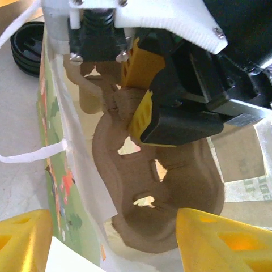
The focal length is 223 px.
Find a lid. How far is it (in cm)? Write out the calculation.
Pixel: (27, 47)
Opposite edges: (23, 71), (28, 22)
Size in the image = sqrt((28 - 23)^2 + (71 - 22)^2) = 49 px
True size ≈ 8.1 cm
Distance = focal length * true size / size in the image = 223 * 8.1 / 49 = 36.9 cm
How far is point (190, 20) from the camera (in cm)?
9.0
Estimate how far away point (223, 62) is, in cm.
10.3
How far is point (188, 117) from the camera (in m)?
0.131
